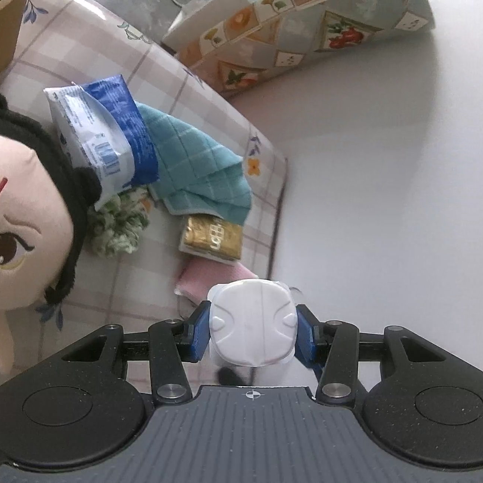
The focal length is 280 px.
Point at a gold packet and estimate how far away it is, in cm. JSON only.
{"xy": [213, 237], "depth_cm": 31.7}
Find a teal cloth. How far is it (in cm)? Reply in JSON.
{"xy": [201, 171], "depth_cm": 29.9}
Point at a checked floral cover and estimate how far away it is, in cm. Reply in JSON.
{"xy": [134, 290], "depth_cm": 28.4}
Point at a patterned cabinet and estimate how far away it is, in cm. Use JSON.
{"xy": [290, 33], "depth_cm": 43.4}
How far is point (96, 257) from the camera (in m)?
0.251
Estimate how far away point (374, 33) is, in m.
0.382
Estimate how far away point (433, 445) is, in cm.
3.6
